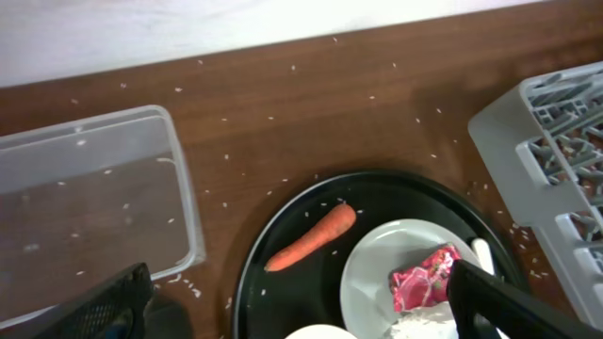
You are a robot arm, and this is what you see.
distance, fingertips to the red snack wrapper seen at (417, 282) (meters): 0.308
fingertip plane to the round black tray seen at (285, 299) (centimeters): 19.1
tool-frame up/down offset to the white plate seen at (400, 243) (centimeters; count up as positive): -18.8
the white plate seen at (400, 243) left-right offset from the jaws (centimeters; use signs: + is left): -12.8
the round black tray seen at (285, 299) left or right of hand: left
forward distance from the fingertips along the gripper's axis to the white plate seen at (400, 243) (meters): 0.244
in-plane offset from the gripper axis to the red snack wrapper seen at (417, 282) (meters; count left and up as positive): [-0.135, -0.202]
